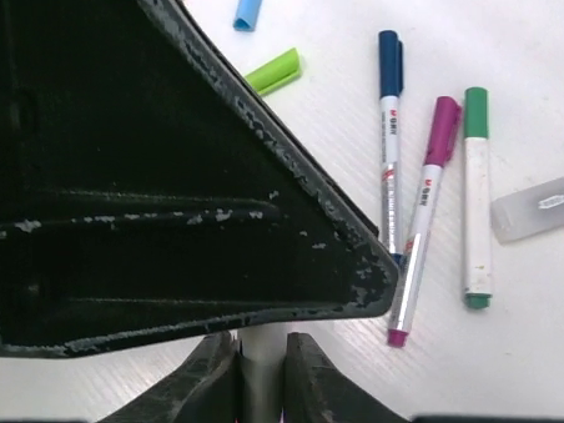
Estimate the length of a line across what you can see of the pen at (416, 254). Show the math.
True size ~ 13.9 cm
Opposite edges: (397, 345), (451, 98)
Apparent size = sqrt((451 - 397)**2 + (345 - 98)**2) = 253 px
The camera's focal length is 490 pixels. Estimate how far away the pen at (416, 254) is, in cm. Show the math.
Distance = focal length * true size / apparent size = 490 * 13.9 / 253 = 26.9 cm
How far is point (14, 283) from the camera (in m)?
0.081
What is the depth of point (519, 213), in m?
0.251
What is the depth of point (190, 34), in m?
0.073
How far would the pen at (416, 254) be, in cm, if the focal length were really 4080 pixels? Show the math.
Distance = focal length * true size / apparent size = 4080 * 13.9 / 253 = 224.2 cm
